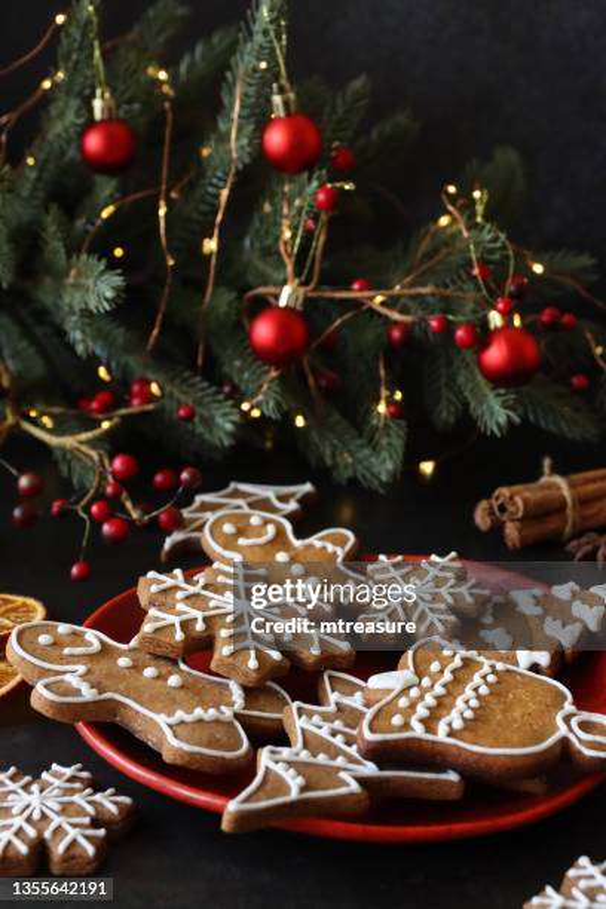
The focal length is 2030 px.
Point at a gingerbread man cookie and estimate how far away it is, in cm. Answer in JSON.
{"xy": [141, 694], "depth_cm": 70.1}
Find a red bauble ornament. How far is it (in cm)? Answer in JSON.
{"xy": [510, 357], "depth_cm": 84.5}
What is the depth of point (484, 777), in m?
0.664
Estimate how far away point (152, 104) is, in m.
0.934
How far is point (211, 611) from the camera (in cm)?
74.1
